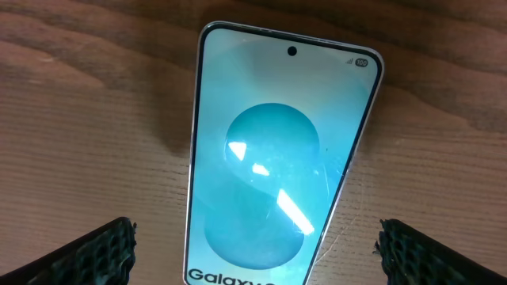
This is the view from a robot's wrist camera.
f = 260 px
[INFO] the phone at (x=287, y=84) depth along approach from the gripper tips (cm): 2.9
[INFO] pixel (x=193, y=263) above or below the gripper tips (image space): below
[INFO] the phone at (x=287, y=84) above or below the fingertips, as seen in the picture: above
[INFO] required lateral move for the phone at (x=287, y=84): right
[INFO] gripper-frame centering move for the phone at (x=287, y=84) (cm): right: 1.4 / up: 4.9
